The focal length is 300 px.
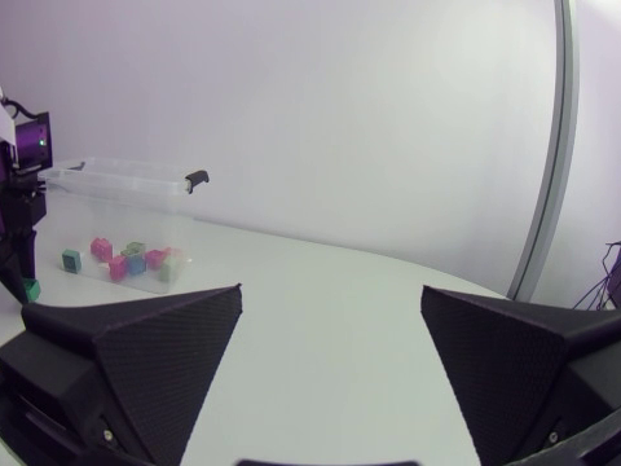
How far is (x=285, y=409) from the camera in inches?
10.43

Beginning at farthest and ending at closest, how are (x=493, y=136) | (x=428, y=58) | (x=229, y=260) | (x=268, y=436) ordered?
1. (x=493, y=136)
2. (x=428, y=58)
3. (x=229, y=260)
4. (x=268, y=436)

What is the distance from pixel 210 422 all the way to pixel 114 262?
0.296 metres

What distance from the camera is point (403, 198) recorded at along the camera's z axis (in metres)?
0.783

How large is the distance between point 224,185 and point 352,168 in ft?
1.164

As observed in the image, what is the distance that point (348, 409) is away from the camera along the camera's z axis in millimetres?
275

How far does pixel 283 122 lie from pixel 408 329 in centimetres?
58.1

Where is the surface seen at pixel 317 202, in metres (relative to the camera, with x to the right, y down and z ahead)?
(0.019, -0.082, 0.794)

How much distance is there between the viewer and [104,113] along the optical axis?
0.729m

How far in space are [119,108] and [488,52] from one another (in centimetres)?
115.1

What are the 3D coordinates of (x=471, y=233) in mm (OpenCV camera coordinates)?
(490, 6, 805)

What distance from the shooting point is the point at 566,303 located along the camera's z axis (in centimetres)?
93.8

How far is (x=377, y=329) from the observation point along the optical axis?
43.8 centimetres

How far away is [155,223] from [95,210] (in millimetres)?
108

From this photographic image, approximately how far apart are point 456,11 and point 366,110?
0.447 m

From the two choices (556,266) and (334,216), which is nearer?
(334,216)

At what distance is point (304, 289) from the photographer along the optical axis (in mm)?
534

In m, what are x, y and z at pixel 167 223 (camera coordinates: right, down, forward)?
(-0.203, -0.012, 0.383)

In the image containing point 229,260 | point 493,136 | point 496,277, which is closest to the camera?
point 229,260

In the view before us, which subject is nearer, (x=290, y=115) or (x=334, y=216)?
(x=290, y=115)

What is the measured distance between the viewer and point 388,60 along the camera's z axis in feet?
2.203

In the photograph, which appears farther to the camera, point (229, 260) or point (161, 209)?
point (229, 260)

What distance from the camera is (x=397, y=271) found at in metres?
0.696
